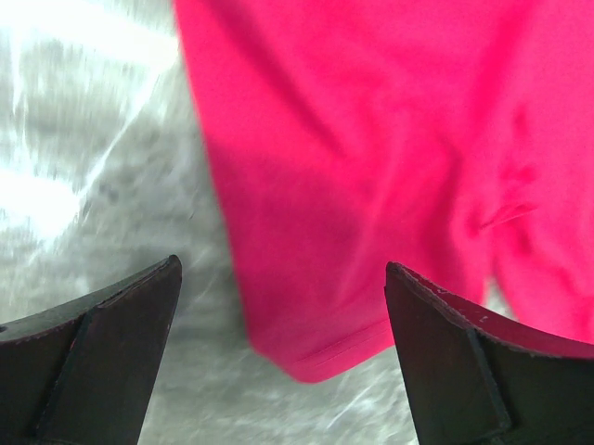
- the cloth near [411, 133] offset left or right: 6 centimetres right.
- axial distance tip to the cloth near [411, 133]: 7 centimetres.
